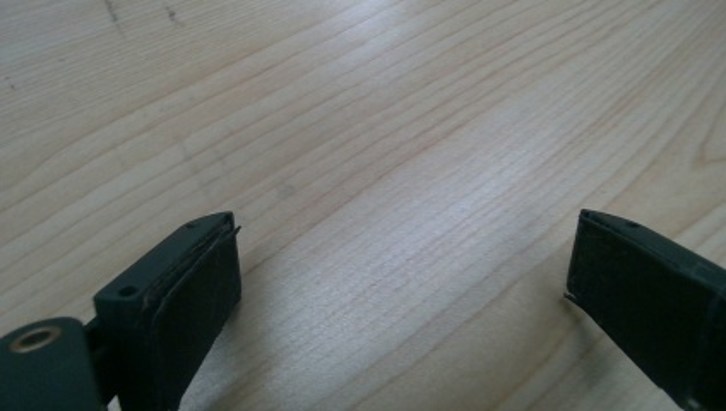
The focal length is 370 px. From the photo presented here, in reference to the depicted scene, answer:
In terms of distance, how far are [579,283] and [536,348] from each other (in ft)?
0.092

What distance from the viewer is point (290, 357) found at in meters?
0.107

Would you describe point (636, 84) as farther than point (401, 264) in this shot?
Yes

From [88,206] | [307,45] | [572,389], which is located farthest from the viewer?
[307,45]

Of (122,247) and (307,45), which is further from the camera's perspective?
(307,45)

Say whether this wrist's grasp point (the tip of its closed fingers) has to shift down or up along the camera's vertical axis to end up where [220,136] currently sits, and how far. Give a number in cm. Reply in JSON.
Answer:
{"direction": "up", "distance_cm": 3.3}

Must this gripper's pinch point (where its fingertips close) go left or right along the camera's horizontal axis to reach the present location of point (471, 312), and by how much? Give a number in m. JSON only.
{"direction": "right", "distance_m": 0.023}

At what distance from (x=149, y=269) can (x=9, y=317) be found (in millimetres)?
89

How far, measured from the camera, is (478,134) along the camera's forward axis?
13.8 cm

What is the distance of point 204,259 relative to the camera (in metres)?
0.075

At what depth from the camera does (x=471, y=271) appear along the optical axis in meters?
0.118

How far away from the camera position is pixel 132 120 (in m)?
0.139

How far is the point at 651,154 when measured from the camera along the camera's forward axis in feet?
0.435

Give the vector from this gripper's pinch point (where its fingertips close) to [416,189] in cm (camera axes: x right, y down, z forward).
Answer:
(0.9, -1.3, 1.6)

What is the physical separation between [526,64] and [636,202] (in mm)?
70

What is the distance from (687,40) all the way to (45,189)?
25.9 centimetres

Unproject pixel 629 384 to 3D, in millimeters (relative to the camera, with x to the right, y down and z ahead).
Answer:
(75, 51, 105)

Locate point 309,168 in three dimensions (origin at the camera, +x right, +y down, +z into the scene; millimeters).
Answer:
(-19, -13, 132)

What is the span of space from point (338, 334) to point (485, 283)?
1.89 inches

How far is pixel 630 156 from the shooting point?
13.3cm

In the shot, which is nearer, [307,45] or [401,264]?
[401,264]

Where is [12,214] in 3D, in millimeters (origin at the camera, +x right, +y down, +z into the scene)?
(-121, 3, 128)

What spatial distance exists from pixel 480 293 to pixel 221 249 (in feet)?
0.252

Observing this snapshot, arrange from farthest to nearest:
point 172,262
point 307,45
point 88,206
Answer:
point 307,45 → point 88,206 → point 172,262

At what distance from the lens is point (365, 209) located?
0.415ft

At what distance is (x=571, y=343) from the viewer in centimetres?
10.9

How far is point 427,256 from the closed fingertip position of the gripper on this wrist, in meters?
0.016
